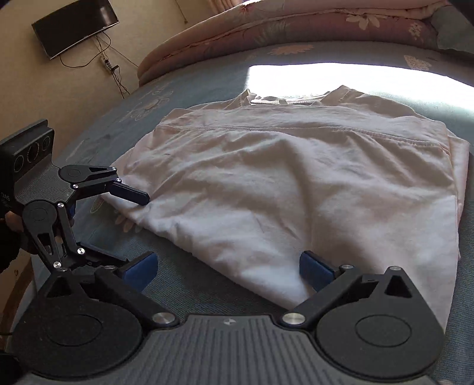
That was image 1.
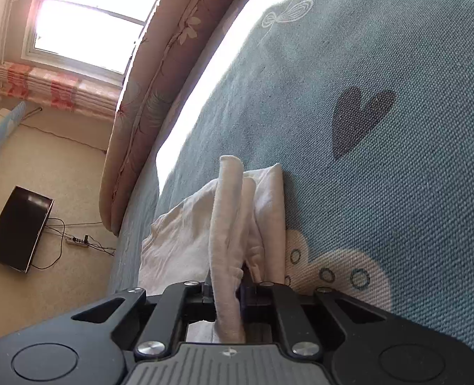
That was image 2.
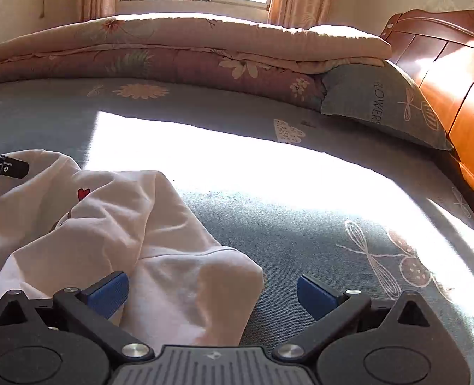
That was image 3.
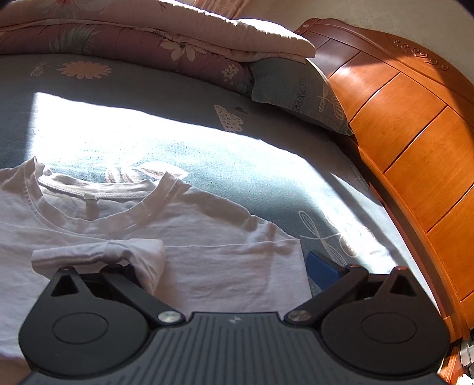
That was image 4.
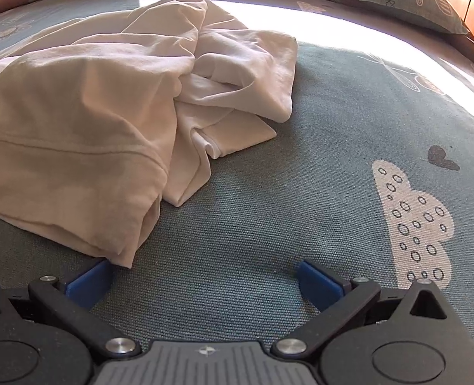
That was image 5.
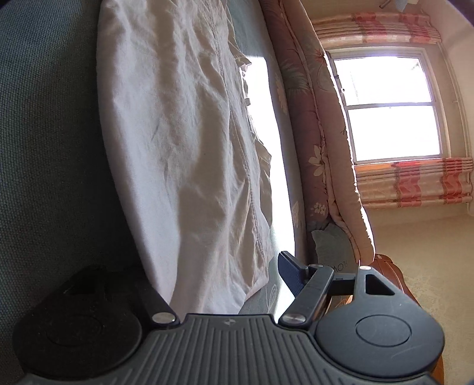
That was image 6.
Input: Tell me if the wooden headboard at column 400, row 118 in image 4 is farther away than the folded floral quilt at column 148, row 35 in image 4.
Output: yes
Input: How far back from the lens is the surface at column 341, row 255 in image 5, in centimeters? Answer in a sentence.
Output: The photo places the surface at column 341, row 255 in image 5 at a depth of 16.1 cm.
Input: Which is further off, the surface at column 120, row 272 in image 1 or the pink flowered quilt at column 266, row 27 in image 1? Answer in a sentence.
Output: Comparing the surface at column 120, row 272 in image 1 with the pink flowered quilt at column 266, row 27 in image 1, the object at greater depth is the pink flowered quilt at column 266, row 27 in image 1.
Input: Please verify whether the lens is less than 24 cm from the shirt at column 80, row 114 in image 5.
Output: yes
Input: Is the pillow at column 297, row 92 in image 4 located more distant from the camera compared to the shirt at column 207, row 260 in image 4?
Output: yes
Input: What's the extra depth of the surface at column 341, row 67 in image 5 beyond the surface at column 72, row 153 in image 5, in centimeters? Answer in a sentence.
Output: Seen from the camera, the surface at column 341, row 67 in image 5 lies further off than the surface at column 72, row 153 in image 5 by about 17.8 cm.
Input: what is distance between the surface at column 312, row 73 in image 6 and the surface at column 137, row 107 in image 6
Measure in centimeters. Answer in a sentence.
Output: Measured in 3D, the distance from the surface at column 312, row 73 in image 6 to the surface at column 137, row 107 in image 6 is 86.4 cm.
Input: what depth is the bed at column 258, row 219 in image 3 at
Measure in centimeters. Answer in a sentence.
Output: The bed at column 258, row 219 in image 3 is at a depth of 30.8 cm.
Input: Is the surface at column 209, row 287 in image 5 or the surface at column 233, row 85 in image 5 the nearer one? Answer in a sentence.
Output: Between the surface at column 209, row 287 in image 5 and the surface at column 233, row 85 in image 5, the lens is nearest to the surface at column 209, row 287 in image 5.
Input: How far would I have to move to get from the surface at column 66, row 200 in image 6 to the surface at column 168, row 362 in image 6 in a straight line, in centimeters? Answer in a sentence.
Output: As the crow flies, the surface at column 66, row 200 in image 6 to the surface at column 168, row 362 in image 6 is 8.4 cm.
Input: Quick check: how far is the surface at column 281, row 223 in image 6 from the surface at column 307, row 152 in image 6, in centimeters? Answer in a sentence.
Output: In the real scene, the surface at column 281, row 223 in image 6 and the surface at column 307, row 152 in image 6 are separated by 46.7 cm, point to point.
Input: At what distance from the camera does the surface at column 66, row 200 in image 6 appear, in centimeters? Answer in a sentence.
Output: Along the camera's viewing axis, the surface at column 66, row 200 in image 6 is 8.3 cm out.
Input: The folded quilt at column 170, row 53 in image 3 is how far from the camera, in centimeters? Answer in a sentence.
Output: The camera depth at the folded quilt at column 170, row 53 in image 3 is 72.2 cm.
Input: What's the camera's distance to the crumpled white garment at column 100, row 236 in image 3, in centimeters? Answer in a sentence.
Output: Looking through the camera, the crumpled white garment at column 100, row 236 in image 3 is about 16.3 cm away.
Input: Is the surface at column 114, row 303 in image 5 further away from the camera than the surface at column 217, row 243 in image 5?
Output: no
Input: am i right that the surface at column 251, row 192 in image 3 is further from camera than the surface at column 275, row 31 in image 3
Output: no
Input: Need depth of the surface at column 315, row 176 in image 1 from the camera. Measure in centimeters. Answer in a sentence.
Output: The distance between the camera and the surface at column 315, row 176 in image 1 comes out to 17.7 cm.
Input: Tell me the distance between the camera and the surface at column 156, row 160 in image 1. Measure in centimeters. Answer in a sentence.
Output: Seen from the camera, the surface at column 156, row 160 in image 1 lies at a depth of 32.4 cm.
